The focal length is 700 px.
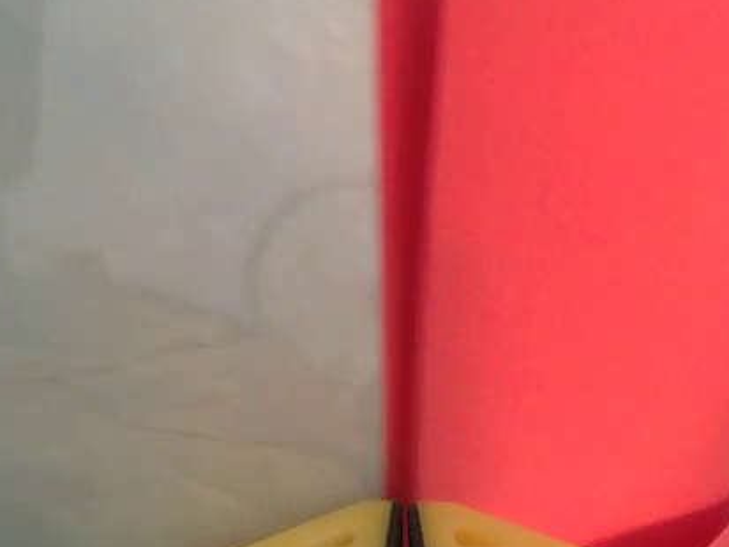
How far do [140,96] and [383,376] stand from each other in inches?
1.74

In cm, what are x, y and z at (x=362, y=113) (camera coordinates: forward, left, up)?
(7.7, 0.0, 1.8)

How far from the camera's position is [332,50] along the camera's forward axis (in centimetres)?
7.4

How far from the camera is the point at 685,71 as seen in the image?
106 millimetres

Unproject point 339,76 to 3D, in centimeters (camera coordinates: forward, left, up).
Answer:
(7.5, 0.3, 2.1)

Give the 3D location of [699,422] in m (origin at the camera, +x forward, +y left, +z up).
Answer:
(0.134, -0.067, -0.030)

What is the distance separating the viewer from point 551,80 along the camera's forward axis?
9.1 centimetres

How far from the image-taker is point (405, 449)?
93 millimetres

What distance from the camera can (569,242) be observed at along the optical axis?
0.10m

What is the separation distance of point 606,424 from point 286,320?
0.07m

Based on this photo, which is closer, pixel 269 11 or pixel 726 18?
pixel 269 11

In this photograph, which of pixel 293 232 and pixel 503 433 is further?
pixel 503 433

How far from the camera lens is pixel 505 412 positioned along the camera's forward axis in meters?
0.10

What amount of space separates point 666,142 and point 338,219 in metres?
0.06

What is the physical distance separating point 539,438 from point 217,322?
58 millimetres

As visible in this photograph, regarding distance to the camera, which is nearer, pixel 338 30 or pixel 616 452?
pixel 338 30

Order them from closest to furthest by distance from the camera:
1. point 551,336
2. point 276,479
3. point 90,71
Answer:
point 90,71
point 276,479
point 551,336

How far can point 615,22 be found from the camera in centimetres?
9.5

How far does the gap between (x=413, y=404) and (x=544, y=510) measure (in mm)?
38

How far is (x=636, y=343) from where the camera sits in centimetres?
11.5

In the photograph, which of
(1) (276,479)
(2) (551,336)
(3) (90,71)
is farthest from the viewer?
(2) (551,336)

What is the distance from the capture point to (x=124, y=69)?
0.06 m

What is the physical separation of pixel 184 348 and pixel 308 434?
0.02 m
